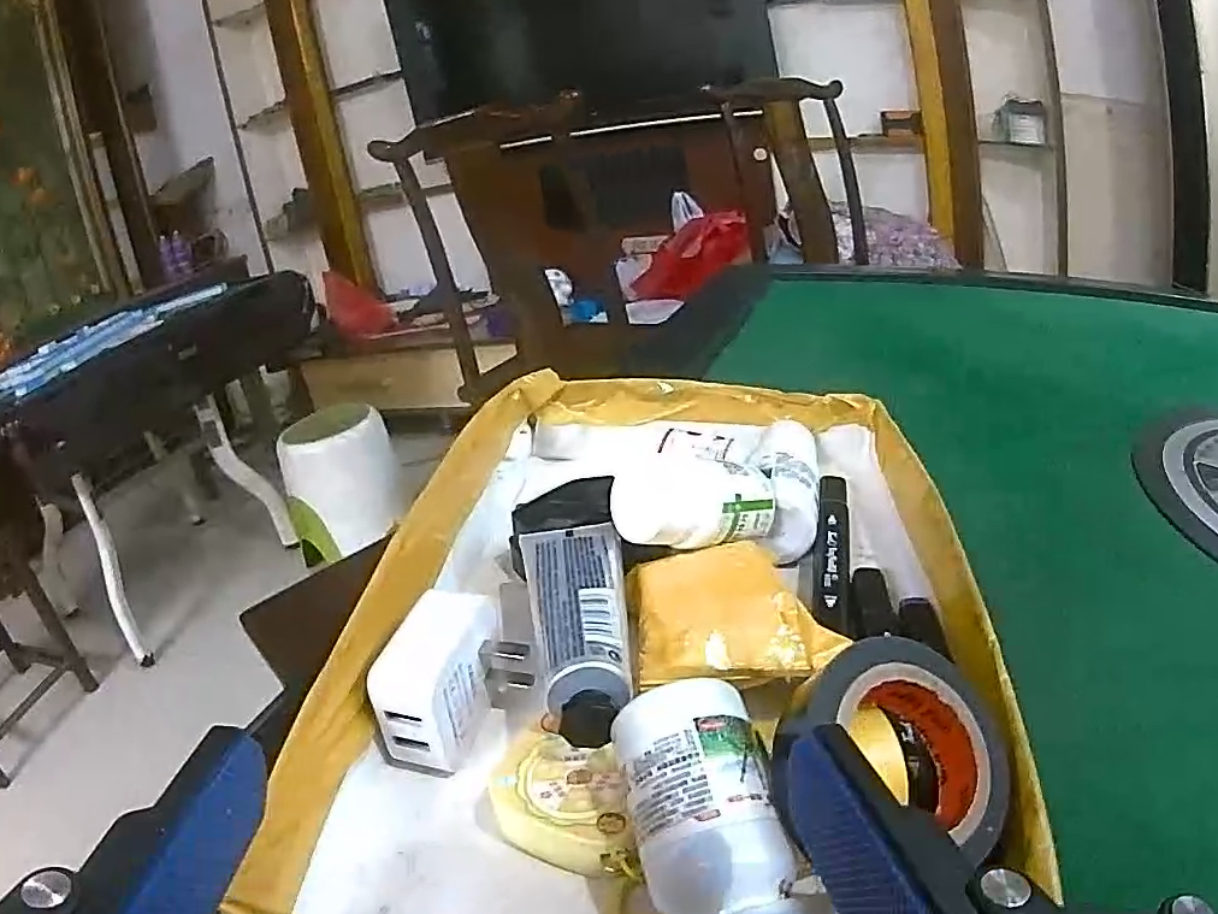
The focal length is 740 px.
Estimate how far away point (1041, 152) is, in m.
1.537
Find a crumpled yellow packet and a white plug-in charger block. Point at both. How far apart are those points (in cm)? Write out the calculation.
Crumpled yellow packet: at (725, 626), depth ≈ 20.2 cm
White plug-in charger block: at (430, 680), depth ≈ 18.9 cm
Difference across the image ≈ 8.1 cm
Depth difference = 20.2 - 18.9 = 1.3 cm
Total distance = √(difference across the image² + depth difference²) = √(8.1² + 1.3²) = 8.2 cm
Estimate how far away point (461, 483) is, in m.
0.288
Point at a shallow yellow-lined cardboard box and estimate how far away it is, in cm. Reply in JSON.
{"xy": [361, 650], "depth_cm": 20.4}
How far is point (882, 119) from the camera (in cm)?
176.1
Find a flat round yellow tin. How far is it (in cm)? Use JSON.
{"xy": [556, 795], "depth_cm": 17.7}
